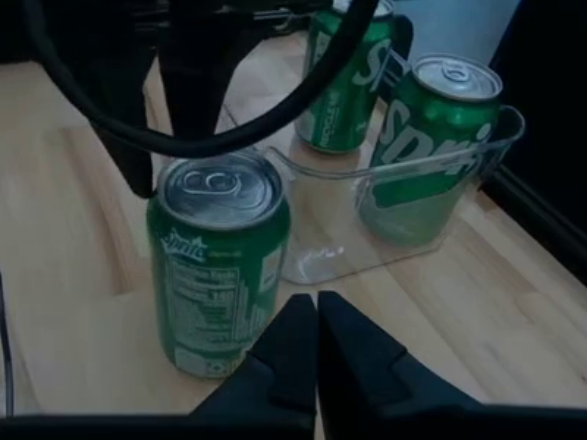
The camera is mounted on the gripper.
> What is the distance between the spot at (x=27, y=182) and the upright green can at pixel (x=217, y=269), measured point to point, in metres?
0.246 m
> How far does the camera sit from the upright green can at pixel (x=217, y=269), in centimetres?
19.3 cm
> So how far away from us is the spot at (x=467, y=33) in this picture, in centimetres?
277.5 cm
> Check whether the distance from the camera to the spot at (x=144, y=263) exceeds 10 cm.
Yes
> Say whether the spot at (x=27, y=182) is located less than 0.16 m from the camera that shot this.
No
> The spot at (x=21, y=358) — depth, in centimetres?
25.7 cm
